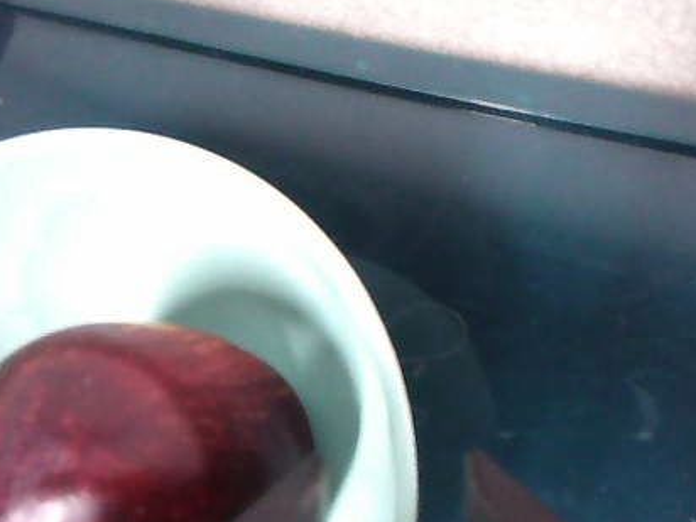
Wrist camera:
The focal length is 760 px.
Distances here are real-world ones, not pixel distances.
How far off is pixel (39, 472) from pixel (335, 120)?
10.2 centimeters
Distance of pixel (306, 212) from the lens?
18.2 centimeters
what depth is pixel (575, 144) at
16.7 centimeters
What is the distance between the camera and pixel (399, 215)?
17.5 centimeters
Pick the nearer of pixel (683, 38) and pixel (245, 183).
Pixel (245, 183)
What's the camera depth reading for pixel (335, 120)?
18.4 centimeters
Calculate the distance from pixel (399, 215) to pixel (245, 183).
5.3 centimeters
Could you estimate how far pixel (39, 472) is from the camera?
12.0 centimeters
